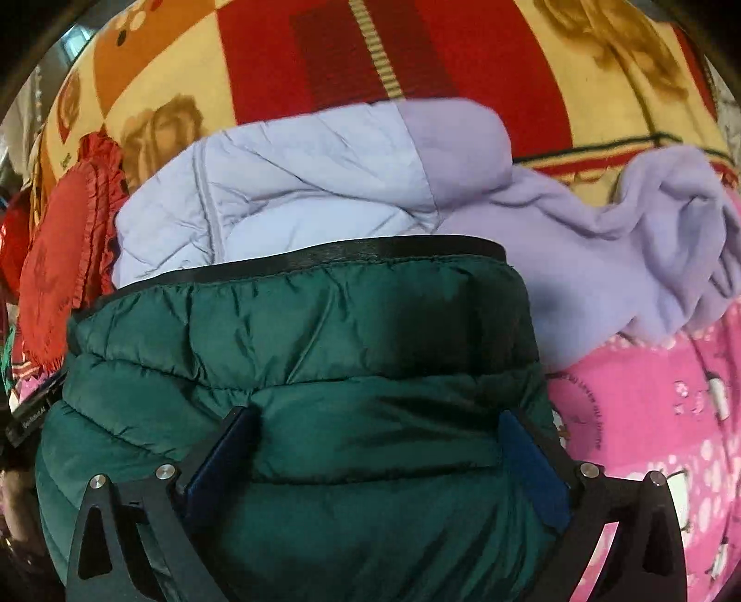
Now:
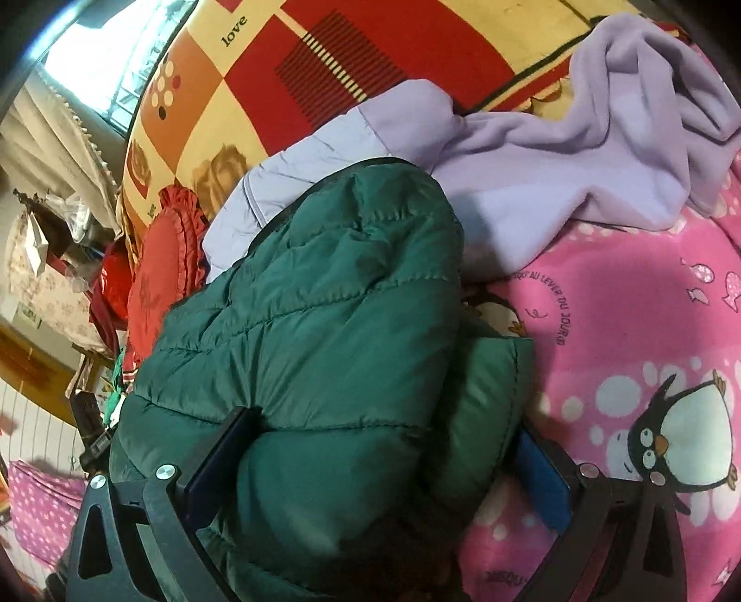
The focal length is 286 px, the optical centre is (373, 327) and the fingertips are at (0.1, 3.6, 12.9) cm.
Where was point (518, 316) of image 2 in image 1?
[563, 420]
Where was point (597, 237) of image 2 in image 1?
[618, 347]
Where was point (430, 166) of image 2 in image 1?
[454, 205]
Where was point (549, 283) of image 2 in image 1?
[587, 389]
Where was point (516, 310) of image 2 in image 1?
[561, 413]
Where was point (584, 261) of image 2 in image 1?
[610, 371]
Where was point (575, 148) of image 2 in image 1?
[595, 235]
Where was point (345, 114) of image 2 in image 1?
[371, 106]
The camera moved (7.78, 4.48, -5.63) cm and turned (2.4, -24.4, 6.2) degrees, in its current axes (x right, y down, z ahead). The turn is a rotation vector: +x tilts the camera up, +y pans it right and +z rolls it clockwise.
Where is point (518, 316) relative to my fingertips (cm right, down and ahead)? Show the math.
In image 1: (563, 420)
Lens distortion: too large to triangulate
Depth by eye ≈ 12.2 cm
Right of the camera ≈ 6.8 cm
Down from the camera ≈ -0.5 cm
Offset = (right, down, depth) - fingertips = (6.8, -0.5, 12.2) - (0.1, 3.6, 12.9) = (6.7, -4.1, -0.7) cm
If I closed now, would that point be between the fingertips? no
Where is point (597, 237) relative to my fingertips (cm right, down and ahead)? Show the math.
In image 1: (618, 347)
Lens distortion: too large to triangulate
Depth by eye ≈ 11.0 cm
Right of the camera ≈ 11.8 cm
Down from the camera ≈ -4.7 cm
Offset = (right, down, depth) - fingertips = (11.8, -4.7, 11.0) - (0.1, 3.6, 12.9) = (11.7, -8.3, -1.9) cm
If I closed now, would that point be between the fingertips? no
